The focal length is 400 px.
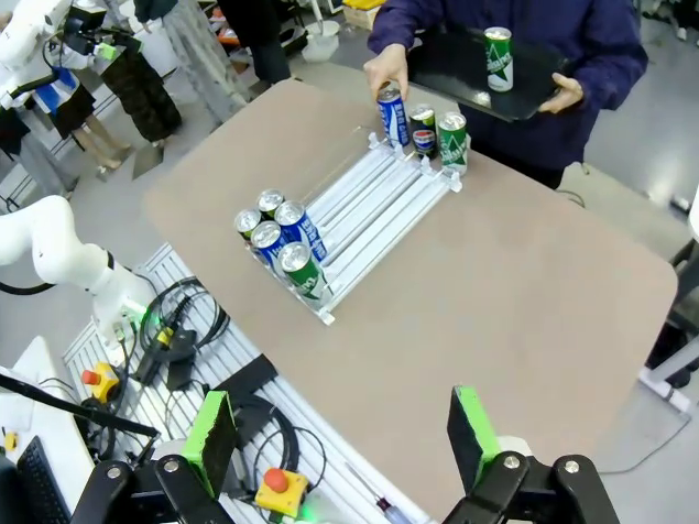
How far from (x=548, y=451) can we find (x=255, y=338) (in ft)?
1.74

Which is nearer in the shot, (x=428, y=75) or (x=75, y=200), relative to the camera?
(x=428, y=75)

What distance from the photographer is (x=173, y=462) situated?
9.7 centimetres

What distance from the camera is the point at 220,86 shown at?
231.1 centimetres

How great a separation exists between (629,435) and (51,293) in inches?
137.13

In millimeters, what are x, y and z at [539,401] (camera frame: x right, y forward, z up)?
(287, 531, -208)

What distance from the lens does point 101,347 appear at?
0.98 meters

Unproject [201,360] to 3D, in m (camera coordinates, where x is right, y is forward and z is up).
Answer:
(-0.348, 0.881, -0.231)

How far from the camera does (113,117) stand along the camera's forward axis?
356.4cm

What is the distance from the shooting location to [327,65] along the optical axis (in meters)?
2.82

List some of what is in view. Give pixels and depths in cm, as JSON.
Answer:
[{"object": "red button", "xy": [273, 482], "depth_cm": 60.7}]

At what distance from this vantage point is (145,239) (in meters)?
2.39

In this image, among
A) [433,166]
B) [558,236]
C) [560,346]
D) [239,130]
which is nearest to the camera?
[560,346]

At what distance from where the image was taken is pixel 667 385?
1144 mm

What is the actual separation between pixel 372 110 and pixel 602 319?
0.72m

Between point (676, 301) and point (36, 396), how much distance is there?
6.207ft

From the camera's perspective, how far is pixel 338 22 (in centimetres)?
320.9

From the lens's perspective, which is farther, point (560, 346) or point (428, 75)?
point (428, 75)
